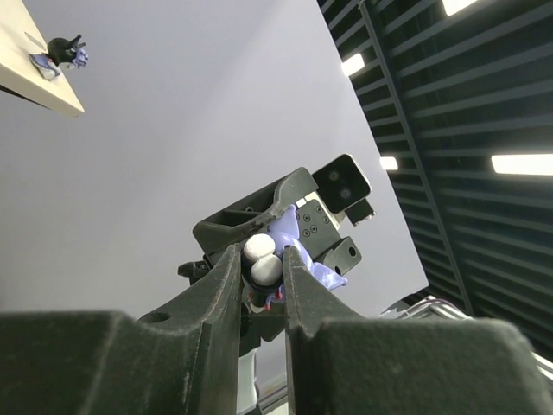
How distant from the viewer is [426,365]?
31mm

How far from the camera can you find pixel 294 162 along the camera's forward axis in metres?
0.81

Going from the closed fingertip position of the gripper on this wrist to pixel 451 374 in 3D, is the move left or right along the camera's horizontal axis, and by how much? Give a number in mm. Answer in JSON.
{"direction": "right", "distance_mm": 22}

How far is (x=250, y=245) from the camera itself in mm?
135

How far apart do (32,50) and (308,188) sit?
0.38 metres

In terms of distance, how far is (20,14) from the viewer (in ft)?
1.41

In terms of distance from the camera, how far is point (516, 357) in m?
0.03

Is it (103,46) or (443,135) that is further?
(443,135)

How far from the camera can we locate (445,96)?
3.15 metres

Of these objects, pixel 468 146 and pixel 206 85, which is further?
pixel 468 146

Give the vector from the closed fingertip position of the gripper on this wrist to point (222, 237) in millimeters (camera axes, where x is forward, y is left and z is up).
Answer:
(47, 26, 4)

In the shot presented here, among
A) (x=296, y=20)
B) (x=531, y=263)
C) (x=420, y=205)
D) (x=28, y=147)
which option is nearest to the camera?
(x=28, y=147)

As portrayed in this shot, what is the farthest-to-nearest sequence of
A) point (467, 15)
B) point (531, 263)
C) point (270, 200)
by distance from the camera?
1. point (531, 263)
2. point (467, 15)
3. point (270, 200)

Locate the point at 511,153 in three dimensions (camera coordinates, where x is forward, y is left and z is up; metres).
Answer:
(2.844, -1.981, 0.495)

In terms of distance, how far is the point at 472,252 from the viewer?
3840 mm

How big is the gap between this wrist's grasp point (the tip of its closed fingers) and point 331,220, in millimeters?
154

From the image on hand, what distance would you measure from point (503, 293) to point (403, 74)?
2.67 metres

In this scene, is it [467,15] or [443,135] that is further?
[443,135]

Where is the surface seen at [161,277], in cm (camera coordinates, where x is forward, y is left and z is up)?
(77.1, 26.9, -14.9)

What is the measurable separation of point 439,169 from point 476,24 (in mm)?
1527

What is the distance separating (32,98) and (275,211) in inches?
13.96

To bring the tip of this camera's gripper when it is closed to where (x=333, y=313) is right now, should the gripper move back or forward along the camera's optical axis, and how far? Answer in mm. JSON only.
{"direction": "back", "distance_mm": 70}

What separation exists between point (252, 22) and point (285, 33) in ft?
0.25

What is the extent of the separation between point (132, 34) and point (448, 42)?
2.93 metres

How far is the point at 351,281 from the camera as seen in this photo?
0.89m

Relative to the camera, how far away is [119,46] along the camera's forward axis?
693 millimetres

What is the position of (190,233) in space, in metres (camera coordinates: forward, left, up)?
(0.775, 0.202, -0.049)
